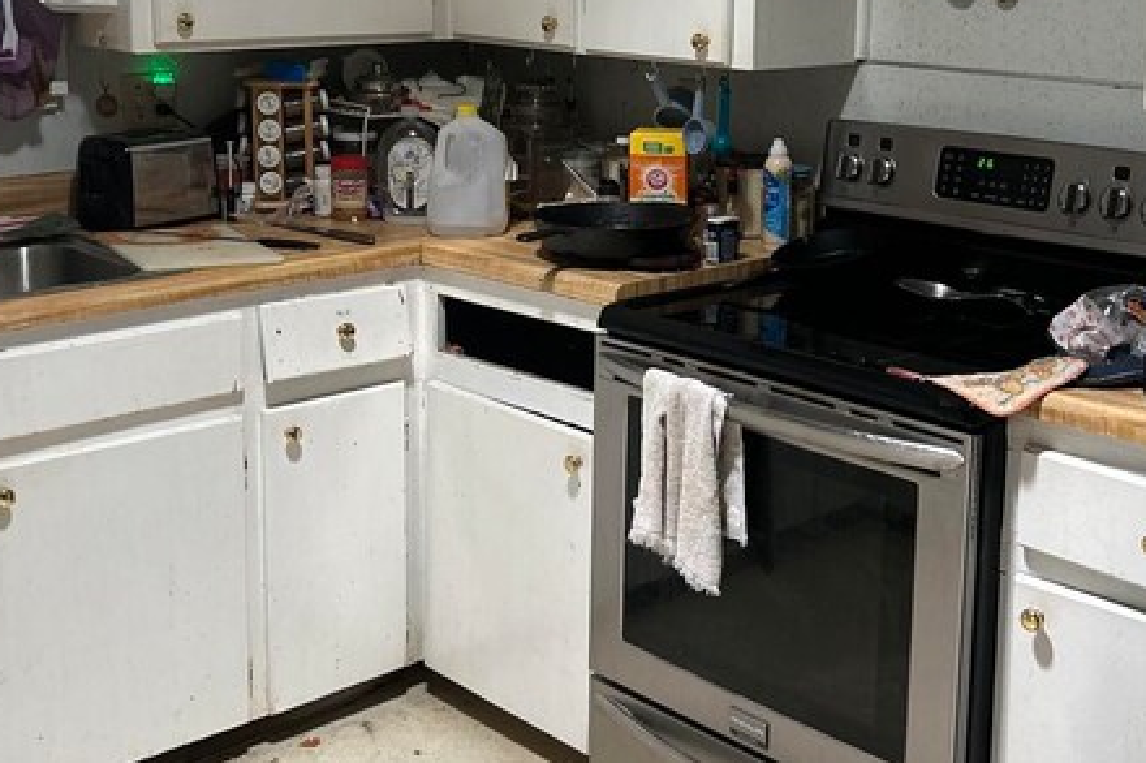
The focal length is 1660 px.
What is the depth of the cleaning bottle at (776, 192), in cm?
301.4
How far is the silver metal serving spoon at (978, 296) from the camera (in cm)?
266.8
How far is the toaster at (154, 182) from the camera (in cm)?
312.9
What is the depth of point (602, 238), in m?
2.805
